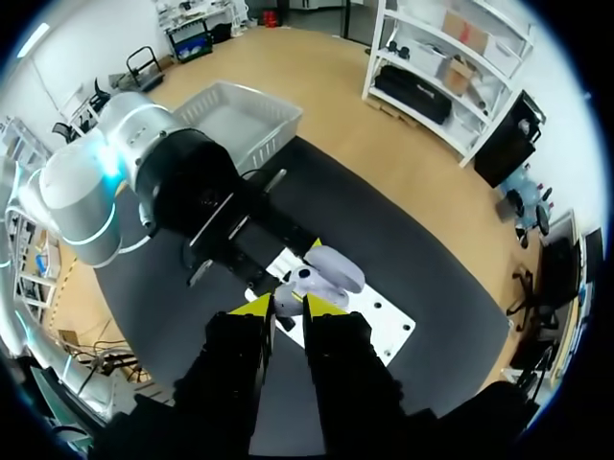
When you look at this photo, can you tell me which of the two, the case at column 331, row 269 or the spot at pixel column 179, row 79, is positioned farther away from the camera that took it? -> the spot at pixel column 179, row 79
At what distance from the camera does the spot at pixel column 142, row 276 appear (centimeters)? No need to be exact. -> 35 cm
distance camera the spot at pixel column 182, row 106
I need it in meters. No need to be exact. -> 0.43 m
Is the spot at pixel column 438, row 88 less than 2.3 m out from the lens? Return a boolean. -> true
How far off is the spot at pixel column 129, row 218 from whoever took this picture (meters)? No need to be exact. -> 0.40 m
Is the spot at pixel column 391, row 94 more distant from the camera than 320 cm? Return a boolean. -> false
